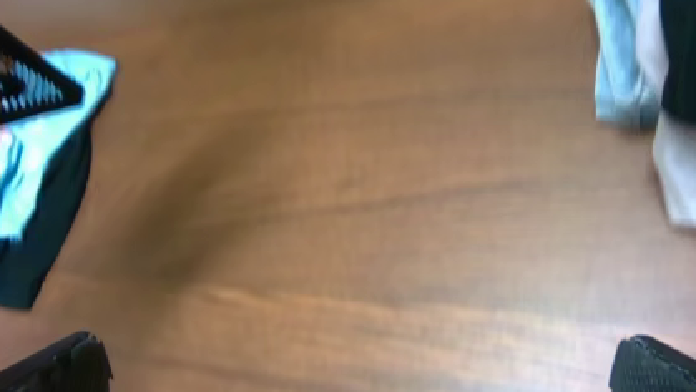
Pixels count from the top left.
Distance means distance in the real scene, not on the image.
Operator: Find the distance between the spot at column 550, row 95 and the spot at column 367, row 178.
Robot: 191 millimetres
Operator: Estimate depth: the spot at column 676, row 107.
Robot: 348 millimetres
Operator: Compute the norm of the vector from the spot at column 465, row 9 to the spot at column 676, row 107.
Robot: 282 millimetres
